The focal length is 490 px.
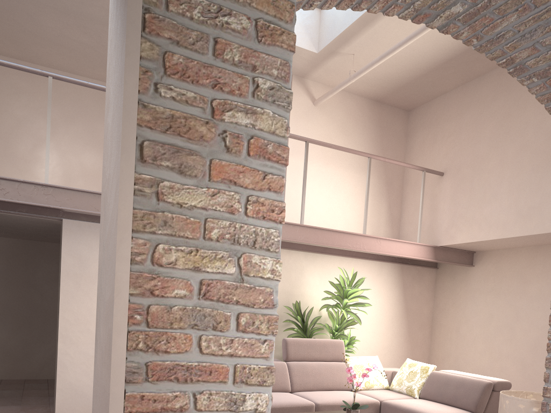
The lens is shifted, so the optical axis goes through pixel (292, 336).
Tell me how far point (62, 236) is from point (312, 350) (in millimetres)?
2855

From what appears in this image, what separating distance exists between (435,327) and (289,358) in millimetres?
3080

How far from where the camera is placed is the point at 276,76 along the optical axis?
4.38 feet

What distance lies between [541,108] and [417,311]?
3070 mm

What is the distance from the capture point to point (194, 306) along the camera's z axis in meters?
1.28

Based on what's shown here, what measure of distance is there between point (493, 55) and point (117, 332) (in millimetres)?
2086

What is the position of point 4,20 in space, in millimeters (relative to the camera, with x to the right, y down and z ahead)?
(-3191, -3511, 5415)

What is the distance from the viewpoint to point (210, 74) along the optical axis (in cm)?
125

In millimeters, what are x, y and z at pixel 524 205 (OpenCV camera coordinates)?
(2557, -1449, 5369)

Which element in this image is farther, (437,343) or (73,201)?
(437,343)

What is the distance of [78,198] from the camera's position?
4.47 meters

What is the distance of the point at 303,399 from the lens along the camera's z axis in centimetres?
477

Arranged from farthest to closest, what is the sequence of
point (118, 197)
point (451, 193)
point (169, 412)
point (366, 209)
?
point (451, 193), point (366, 209), point (169, 412), point (118, 197)

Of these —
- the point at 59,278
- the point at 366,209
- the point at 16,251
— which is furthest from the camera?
the point at 16,251

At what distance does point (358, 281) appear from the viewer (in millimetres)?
5897

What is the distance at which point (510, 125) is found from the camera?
18.2 ft

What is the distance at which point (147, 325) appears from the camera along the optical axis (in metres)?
1.23

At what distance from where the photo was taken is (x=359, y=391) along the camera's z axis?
219 inches

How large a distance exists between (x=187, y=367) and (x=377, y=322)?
5.95 m

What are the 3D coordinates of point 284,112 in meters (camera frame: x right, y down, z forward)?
(-0.02, -0.63, 1.36)

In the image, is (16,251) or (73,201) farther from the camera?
(16,251)

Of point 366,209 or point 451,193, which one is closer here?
point 366,209

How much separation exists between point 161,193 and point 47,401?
5.29 metres
